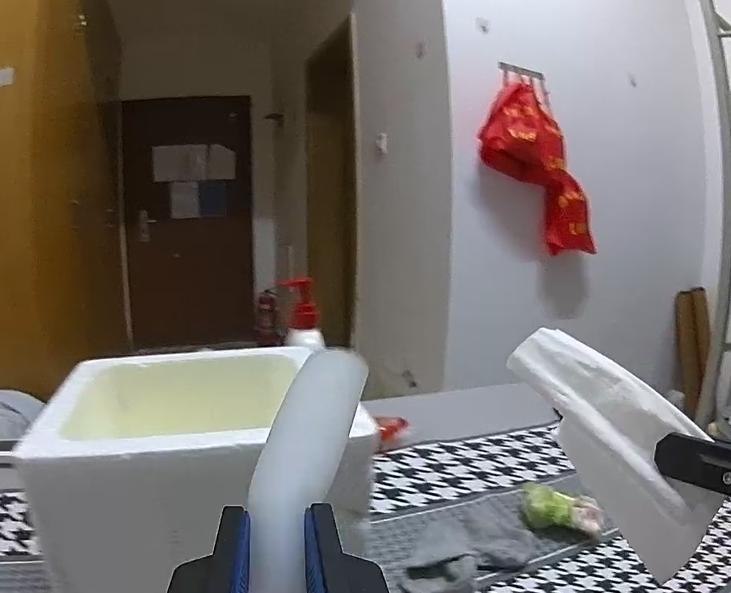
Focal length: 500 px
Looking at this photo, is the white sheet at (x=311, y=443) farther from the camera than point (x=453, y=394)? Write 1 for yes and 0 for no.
0

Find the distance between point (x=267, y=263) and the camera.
It's roughly 408.2 centimeters from the lens.

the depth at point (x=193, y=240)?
Around 382.9 centimeters.

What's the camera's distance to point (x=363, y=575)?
Close to 8.4 centimeters.

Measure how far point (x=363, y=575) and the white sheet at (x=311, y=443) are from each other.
approx 5.0 centimeters

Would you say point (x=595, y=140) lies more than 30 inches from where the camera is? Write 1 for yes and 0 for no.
1

